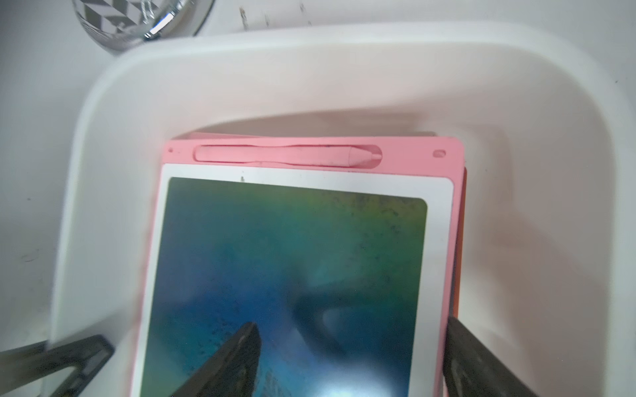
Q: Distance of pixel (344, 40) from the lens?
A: 89 millimetres
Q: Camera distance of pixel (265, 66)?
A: 107 millimetres
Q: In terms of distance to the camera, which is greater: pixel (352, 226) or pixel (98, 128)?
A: pixel (98, 128)
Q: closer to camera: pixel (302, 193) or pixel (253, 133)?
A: pixel (302, 193)
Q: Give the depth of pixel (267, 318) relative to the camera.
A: 101 millimetres
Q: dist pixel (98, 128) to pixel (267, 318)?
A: 130 millimetres
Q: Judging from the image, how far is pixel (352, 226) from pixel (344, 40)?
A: 70 millimetres
